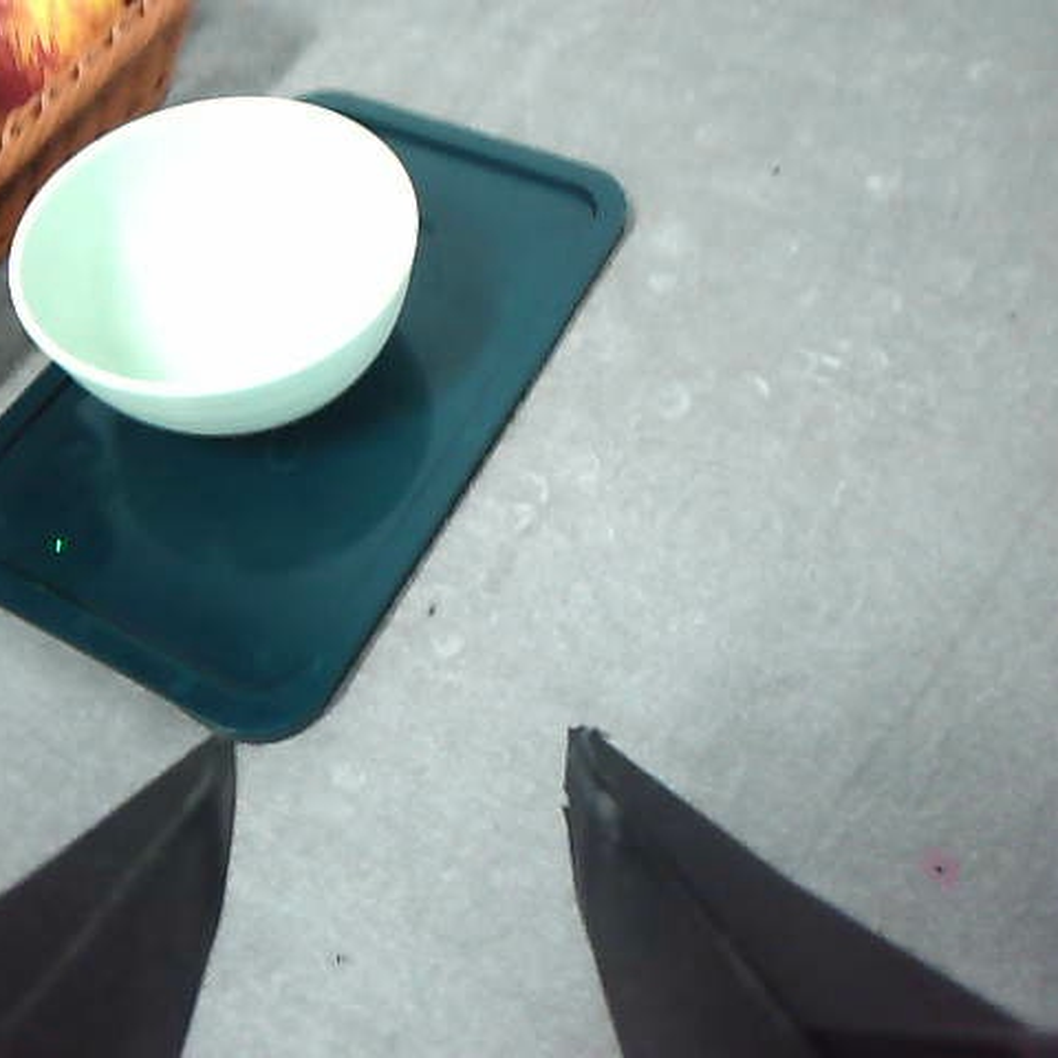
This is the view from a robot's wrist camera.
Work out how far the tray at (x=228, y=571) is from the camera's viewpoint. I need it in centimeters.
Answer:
Around 32.9 centimeters
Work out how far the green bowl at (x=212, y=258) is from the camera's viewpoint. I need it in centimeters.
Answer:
Around 36.8 centimeters
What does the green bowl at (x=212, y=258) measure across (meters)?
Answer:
Around 0.125 meters
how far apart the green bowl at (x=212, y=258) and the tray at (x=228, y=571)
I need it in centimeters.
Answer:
Around 12.1 centimeters
